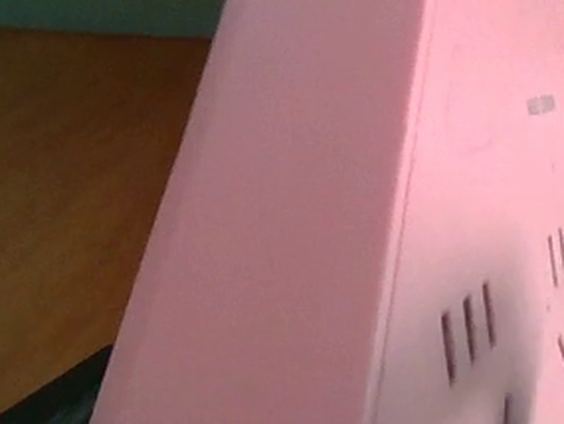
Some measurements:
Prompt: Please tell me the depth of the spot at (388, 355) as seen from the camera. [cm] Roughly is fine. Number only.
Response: 7

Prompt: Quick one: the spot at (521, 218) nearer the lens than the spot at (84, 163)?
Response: Yes.

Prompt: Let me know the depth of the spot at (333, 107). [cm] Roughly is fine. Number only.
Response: 8

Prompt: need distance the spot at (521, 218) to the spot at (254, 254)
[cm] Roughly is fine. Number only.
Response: 4

